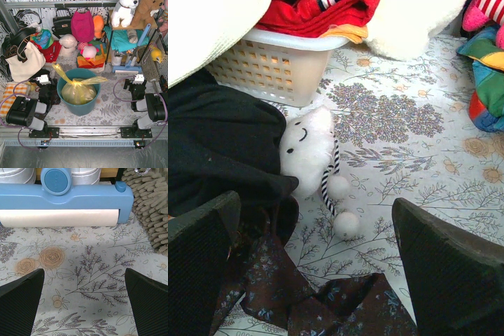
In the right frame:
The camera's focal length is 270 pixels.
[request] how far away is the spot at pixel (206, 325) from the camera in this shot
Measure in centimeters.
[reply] 10.7cm
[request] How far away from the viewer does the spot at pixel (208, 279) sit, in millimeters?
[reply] 108mm
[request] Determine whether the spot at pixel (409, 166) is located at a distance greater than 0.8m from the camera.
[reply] no
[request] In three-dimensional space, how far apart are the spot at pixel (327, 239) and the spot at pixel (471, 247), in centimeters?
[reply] 18.0cm
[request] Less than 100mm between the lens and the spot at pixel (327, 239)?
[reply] no
